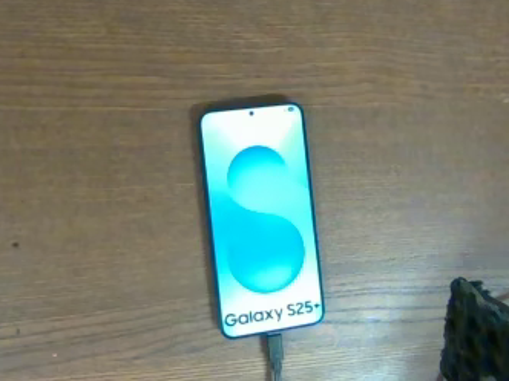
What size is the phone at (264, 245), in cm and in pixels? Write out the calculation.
True span ~ 15.7 cm
Edges: (249, 107), (274, 331)
Span in the image = sqrt((274 - 249)**2 + (331 - 107)**2) = 225 px
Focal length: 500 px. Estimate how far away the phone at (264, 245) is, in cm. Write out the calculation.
Depth = focal length * true span / span in the image = 500 * 15.7 / 225 = 34.9 cm
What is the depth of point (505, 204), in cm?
39.3
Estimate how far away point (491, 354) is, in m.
0.084
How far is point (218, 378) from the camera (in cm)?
34.7
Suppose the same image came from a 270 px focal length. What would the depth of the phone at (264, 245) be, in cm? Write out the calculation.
Depth = focal length * true span / span in the image = 270 * 15.7 / 225 = 18.8 cm
